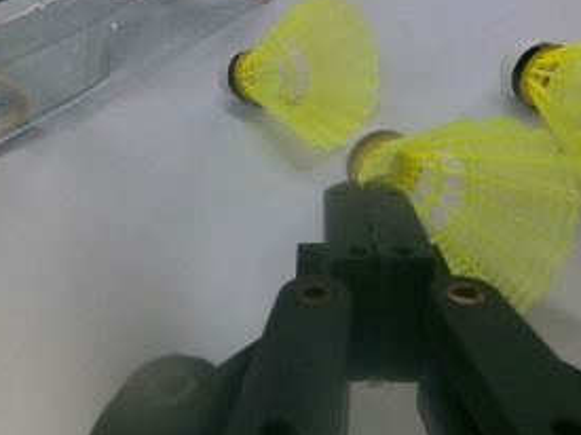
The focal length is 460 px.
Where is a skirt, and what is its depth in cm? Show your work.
Position in the image: (489, 218)
Edges: (427, 131), (561, 262)
Size in pixels = sqrt((561 - 427)^2 + (262 - 131)^2) = 187 px
Physical size ≈ 6.0 cm
Distance = focal length * physical size / size in pixels = 460 * 6.0 / 187 = 14.8 cm
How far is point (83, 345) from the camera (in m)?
0.16
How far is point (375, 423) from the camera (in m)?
0.13
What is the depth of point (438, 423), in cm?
6.8
